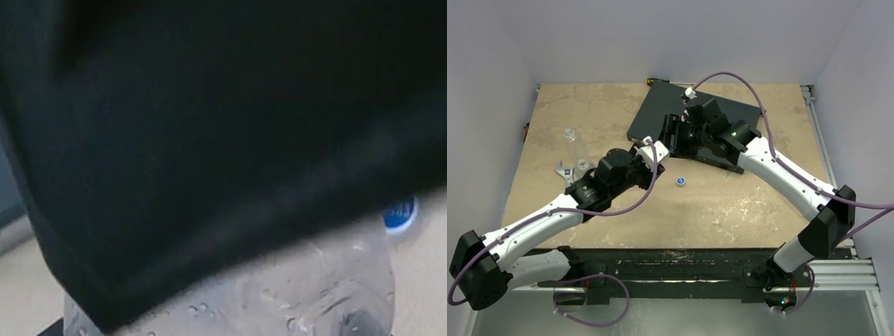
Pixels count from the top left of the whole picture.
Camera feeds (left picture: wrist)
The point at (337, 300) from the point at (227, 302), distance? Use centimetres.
1.7 cm
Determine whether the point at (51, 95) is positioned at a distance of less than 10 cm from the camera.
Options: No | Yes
Yes
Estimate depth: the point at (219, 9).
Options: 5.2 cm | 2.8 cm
5.2 cm
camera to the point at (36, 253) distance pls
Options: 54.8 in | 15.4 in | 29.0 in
15.4 in
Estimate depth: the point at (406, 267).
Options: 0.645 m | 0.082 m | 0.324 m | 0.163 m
0.324 m
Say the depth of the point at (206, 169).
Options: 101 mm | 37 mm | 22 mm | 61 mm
61 mm
